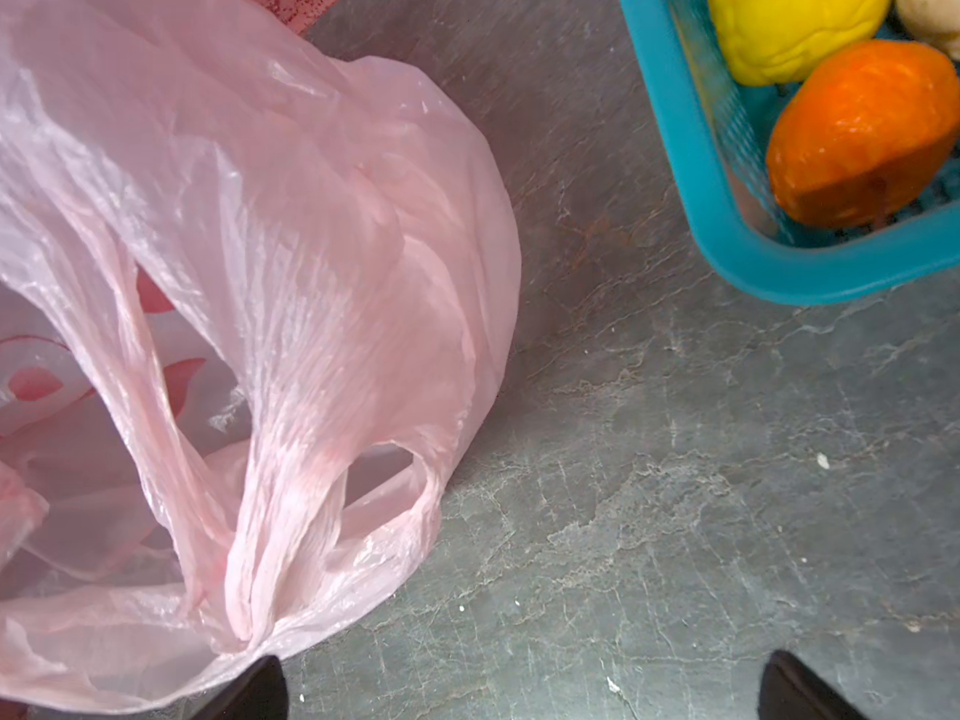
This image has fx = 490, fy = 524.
Q1. I'm curious how wide the fruit @ [866, 131] is. [m]
A1. About 0.056 meters.

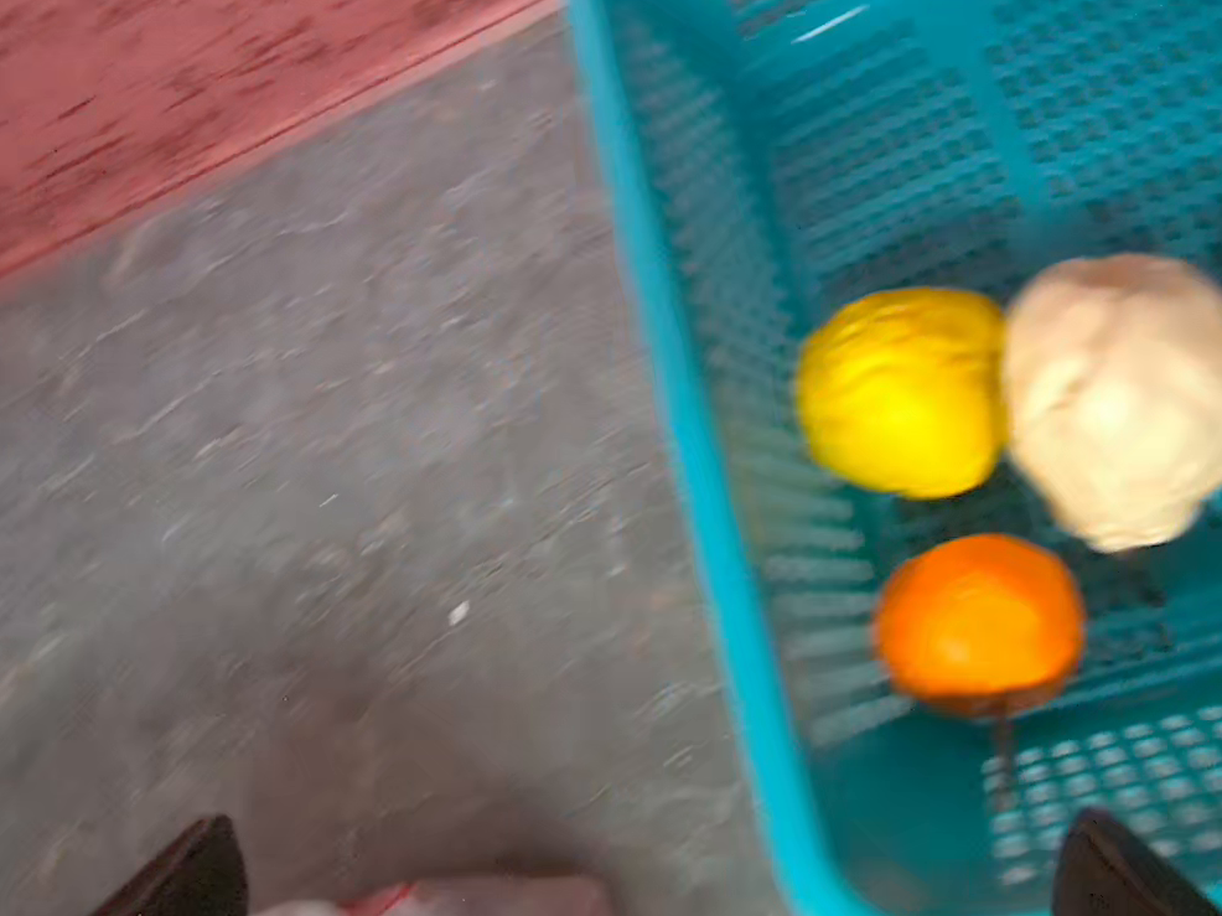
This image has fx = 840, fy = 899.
Q2. I'm curious how wide the yellow-green fruit @ [895, 389] is. [m]
A2. About 0.063 meters.

